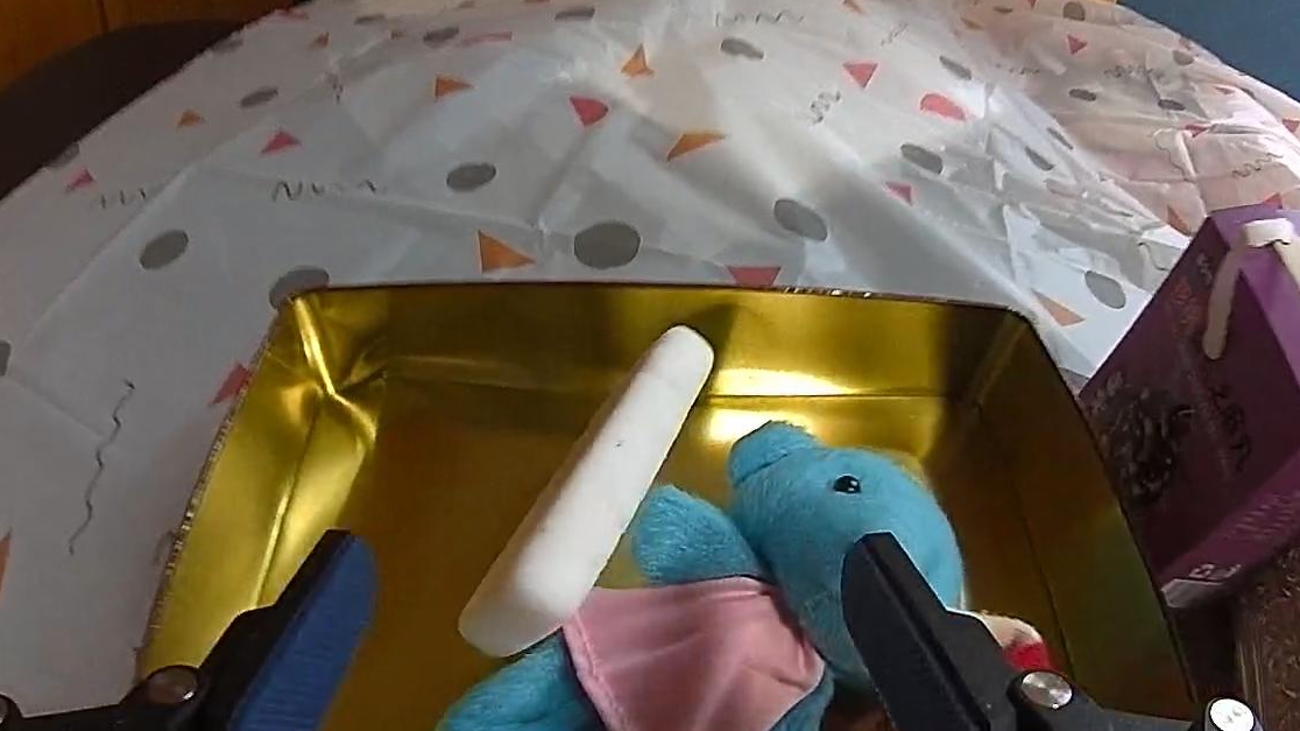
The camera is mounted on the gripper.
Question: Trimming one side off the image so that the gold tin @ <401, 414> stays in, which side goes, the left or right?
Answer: right

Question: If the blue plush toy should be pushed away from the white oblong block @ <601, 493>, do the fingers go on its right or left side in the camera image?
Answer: left

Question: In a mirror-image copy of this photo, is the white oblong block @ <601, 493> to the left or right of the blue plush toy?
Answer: right

